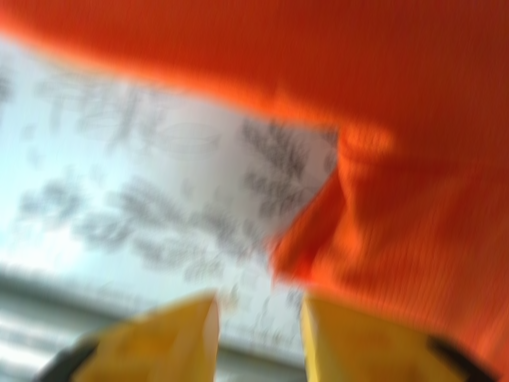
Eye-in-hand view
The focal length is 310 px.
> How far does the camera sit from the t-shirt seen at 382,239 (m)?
0.097 m
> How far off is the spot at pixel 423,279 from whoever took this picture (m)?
0.101 m
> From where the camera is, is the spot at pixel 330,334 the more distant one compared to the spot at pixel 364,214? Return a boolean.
false
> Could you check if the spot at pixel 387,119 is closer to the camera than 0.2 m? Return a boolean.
true
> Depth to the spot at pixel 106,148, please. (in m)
0.110 m
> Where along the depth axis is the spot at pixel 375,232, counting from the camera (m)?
0.096 m
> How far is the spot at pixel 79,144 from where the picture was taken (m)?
0.110 m
